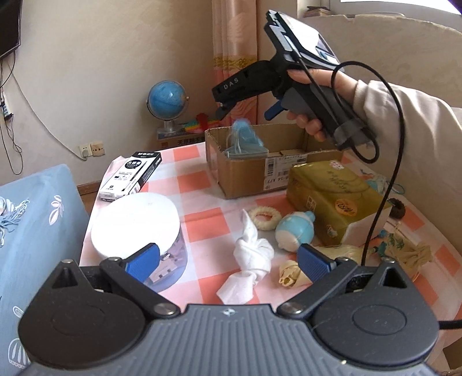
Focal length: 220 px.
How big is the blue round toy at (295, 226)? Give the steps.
True span ≈ 4.7 cm
Edges: (295, 212), (295, 252)
Span in the image = 252 - 212 = 40 px
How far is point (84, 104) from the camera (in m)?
0.969
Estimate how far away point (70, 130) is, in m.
1.009
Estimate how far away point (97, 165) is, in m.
1.205
